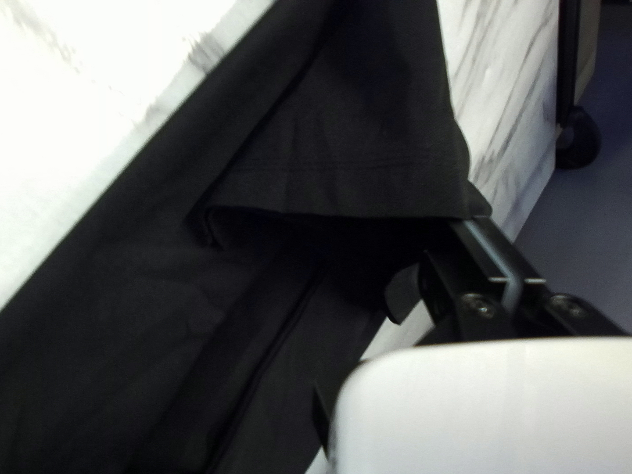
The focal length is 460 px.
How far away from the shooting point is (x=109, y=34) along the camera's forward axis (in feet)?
0.506

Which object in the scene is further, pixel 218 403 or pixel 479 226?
pixel 218 403

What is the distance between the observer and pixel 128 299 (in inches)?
7.30

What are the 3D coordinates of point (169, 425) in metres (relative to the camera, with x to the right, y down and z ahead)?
(-0.074, 0.094, 0.226)

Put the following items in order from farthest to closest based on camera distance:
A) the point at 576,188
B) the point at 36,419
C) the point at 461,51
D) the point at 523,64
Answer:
1. the point at 576,188
2. the point at 523,64
3. the point at 461,51
4. the point at 36,419

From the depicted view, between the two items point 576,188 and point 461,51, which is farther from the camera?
point 576,188

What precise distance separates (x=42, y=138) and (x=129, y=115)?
0.032m

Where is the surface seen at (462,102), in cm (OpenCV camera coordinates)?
(11.8, -11.0, 39.0)

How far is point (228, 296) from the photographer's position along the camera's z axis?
228 millimetres

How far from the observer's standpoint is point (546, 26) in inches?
19.08

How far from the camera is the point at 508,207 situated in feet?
1.883

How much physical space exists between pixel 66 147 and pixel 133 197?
0.029 metres

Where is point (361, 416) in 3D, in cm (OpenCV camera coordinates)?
(0.7, 2.7, 7.1)

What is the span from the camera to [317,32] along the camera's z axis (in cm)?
20.9

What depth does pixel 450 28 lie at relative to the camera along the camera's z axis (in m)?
0.337

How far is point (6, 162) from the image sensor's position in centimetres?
14.0

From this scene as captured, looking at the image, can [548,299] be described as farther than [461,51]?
No

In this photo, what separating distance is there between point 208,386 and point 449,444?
0.199m

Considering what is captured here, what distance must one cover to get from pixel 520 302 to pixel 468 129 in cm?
32.2

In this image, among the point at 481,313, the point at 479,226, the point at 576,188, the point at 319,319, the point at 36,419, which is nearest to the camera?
the point at 481,313

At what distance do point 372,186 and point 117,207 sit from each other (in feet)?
0.306

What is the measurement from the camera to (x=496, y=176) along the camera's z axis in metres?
0.511
